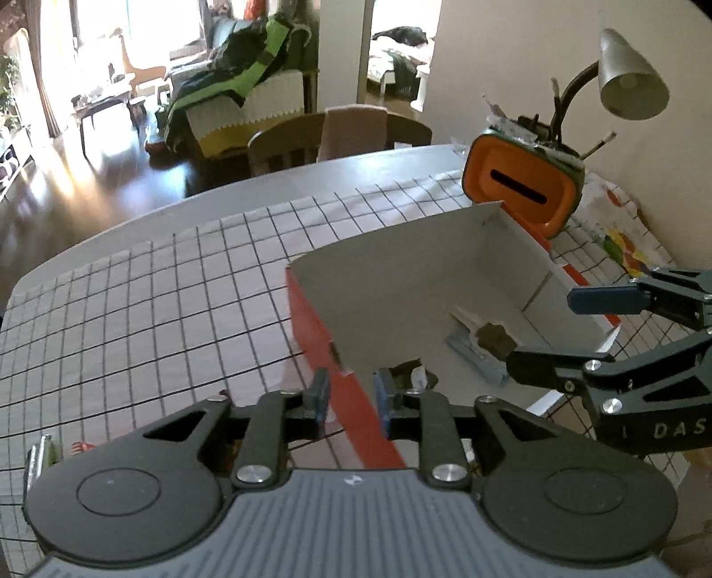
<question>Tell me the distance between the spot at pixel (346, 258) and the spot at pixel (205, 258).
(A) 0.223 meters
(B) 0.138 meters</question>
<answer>A</answer>
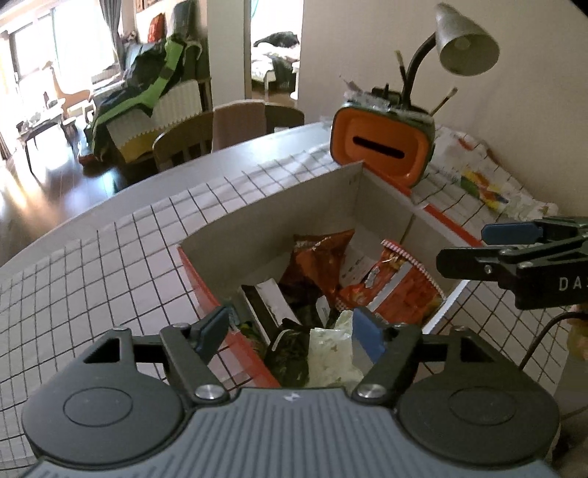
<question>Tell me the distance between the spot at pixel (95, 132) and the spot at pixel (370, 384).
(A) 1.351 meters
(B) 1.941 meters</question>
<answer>B</answer>
